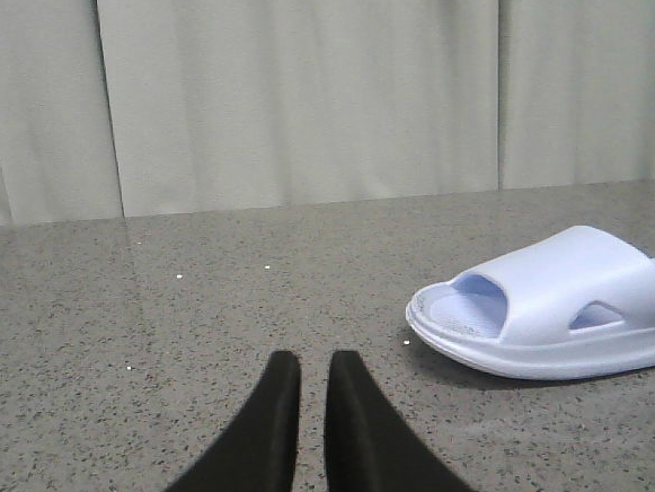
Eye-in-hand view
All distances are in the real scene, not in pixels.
Distance of the spot at column 194, row 415 relative to the spot at column 629, row 280?
Answer: 9.3 in
how far away is the spot at column 592, row 488 from the camera in this shot
Answer: 9.1 in
From the viewpoint of this shot, is the spot at column 629, row 280 under 5 in away?
Answer: No
